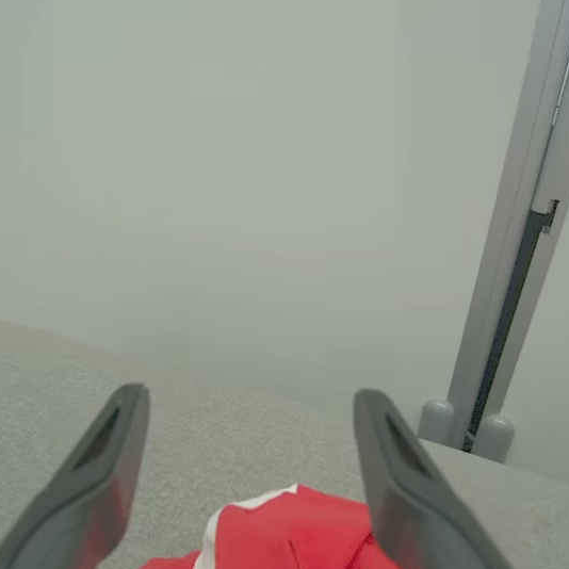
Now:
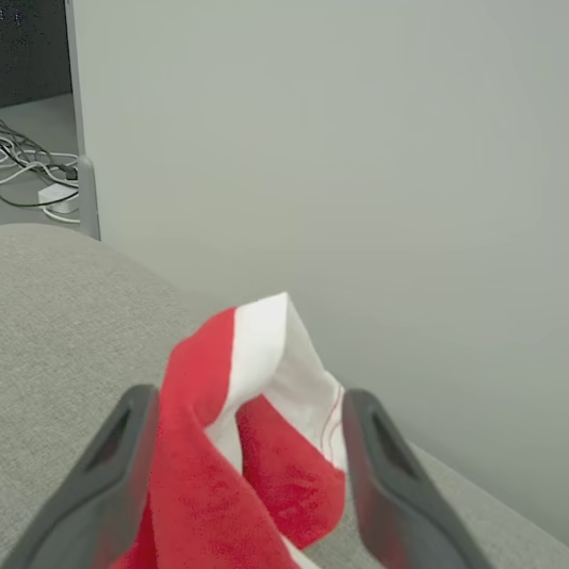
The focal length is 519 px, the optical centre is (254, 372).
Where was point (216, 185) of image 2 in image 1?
[71, 266]
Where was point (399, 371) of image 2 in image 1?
[244, 370]
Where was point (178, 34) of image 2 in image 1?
[16, 157]
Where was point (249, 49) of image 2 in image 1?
[74, 159]
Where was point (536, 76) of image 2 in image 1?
[264, 145]
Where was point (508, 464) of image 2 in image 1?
[337, 413]
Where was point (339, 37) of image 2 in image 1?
[136, 141]
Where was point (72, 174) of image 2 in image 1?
out of view
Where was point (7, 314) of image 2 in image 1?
out of view
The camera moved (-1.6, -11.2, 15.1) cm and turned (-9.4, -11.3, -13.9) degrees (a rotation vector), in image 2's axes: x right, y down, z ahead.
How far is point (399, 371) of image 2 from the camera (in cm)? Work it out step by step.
Same point in image 1: (244, 370)
Lens distortion: small
Without the rotation = (244, 370) rotated by (9.4, 11.3, 13.9) degrees = (359, 294)
Parallax in y = 294 - 371 = -77 px
Pixels from centre = 294 - 372 = -78 px
Depth = (focal length · move down - pixels from centre · move ahead) / parallax = (519 · (-11.2) - (-78) · 15.1) / (-77) = (-5812.8 - (-1177.8)) / (-77) = -4635 / (-77) = 60.2 cm
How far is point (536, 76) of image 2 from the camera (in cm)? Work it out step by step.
Same point in image 1: (264, 145)
Lens distortion: too large to triangulate
Depth by eye ≈ 39.3 cm
